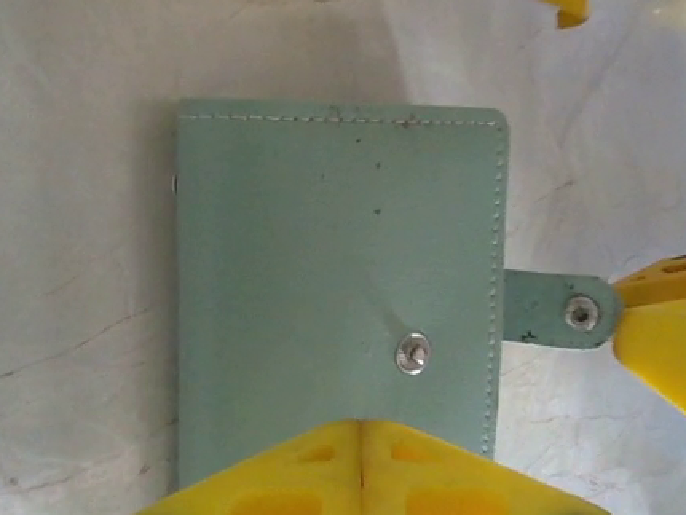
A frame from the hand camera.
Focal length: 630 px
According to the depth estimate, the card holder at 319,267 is 126 millimetres from the camera.
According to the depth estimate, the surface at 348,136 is 121 millimetres from the camera.
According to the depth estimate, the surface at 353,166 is 123 millimetres from the camera.
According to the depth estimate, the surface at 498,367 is 145 millimetres from the camera.
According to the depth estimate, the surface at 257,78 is 133 millimetres from the camera.
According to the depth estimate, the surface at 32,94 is 105 millimetres from the camera.
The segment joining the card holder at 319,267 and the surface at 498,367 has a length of 50 millimetres.
